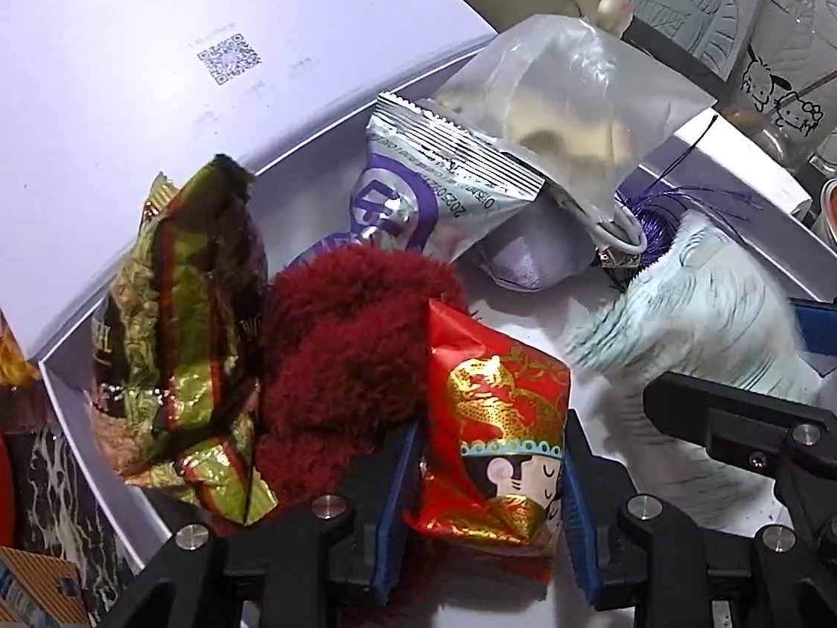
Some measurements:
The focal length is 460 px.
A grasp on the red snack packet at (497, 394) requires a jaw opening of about 3.0 centimetres.
